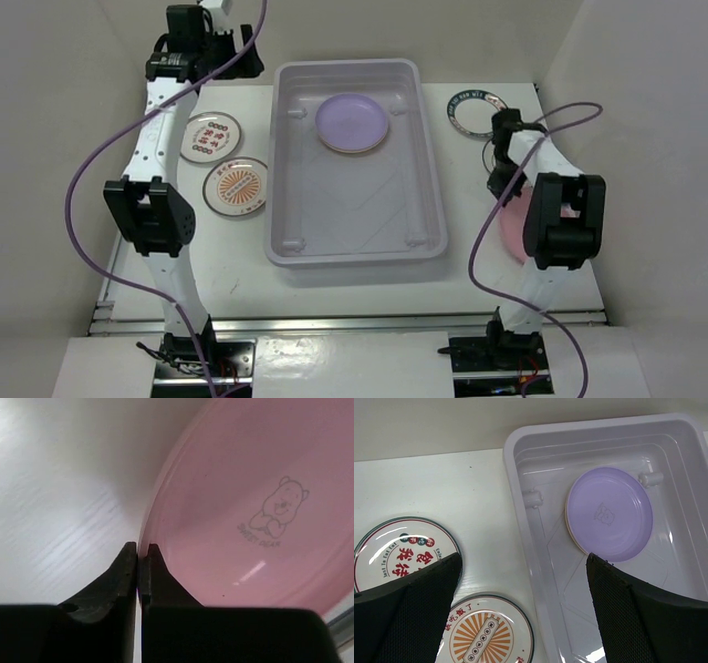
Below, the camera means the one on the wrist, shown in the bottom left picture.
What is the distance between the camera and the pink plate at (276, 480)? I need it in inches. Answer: 6.4 in
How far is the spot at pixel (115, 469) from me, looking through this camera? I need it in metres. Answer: 0.167 m
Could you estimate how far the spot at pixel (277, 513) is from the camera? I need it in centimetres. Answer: 17.4 cm
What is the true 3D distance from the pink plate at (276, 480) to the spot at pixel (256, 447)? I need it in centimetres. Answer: 2.4 cm
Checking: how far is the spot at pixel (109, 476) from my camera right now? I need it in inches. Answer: 6.7 in
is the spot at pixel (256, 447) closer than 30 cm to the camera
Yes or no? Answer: yes
